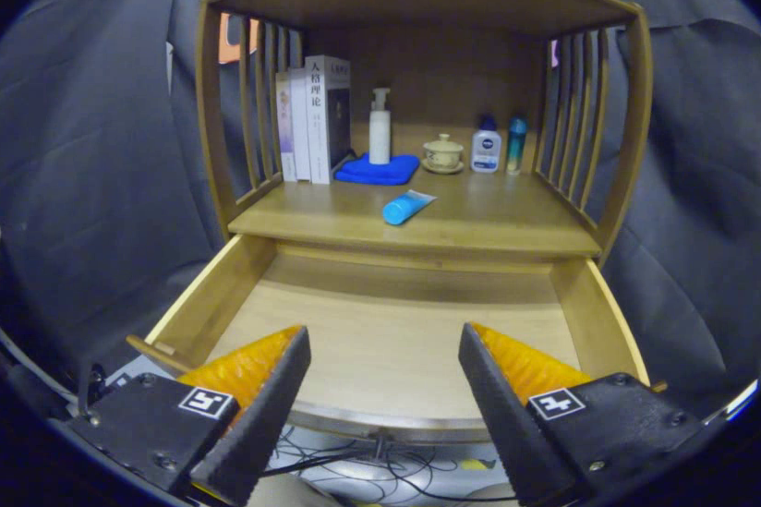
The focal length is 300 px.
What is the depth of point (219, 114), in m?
0.321
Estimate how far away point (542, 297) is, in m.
0.397
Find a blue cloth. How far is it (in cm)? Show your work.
Location: (356, 173)
Endpoints: (339, 169), (415, 170)
Size in pixels = sqrt((415 - 339)^2 + (170 - 169)^2) = 76 px
Physical size ≈ 14.2 cm
Depth = focal length * physical size / size in pixels = 300 * 14.2 / 76 = 56.1 cm
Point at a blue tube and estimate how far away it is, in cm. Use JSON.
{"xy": [414, 200], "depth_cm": 41.4}
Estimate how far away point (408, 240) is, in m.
0.344
